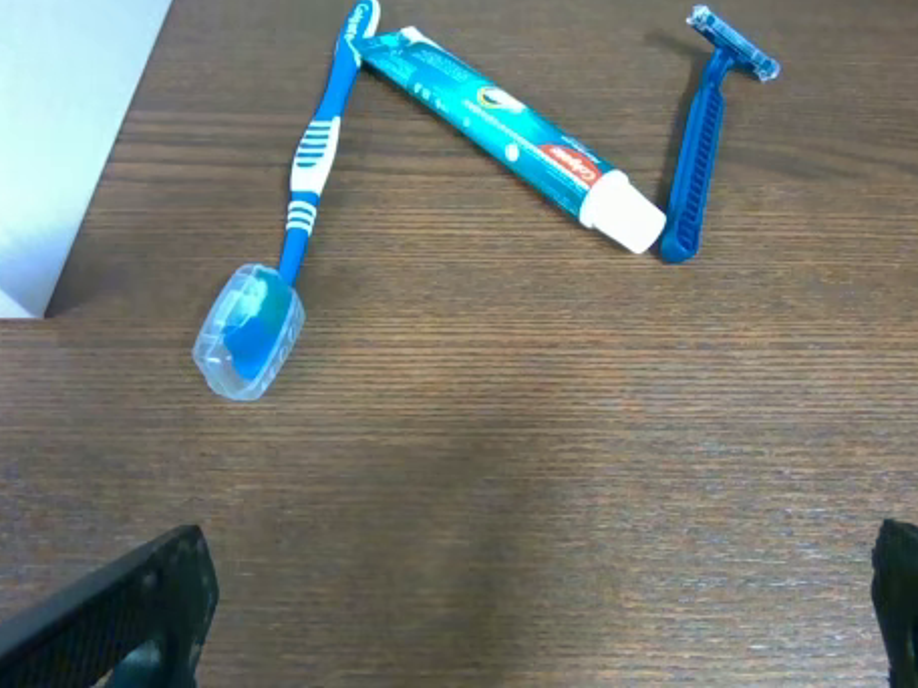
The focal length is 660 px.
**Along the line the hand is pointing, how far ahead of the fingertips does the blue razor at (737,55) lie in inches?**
About 8.6 inches.

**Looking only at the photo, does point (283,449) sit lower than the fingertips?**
No.

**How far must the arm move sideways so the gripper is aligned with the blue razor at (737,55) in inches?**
3.3 inches to the right.

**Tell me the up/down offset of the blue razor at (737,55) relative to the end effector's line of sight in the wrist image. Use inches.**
2.4 inches up.

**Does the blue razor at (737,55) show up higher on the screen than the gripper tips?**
Yes.

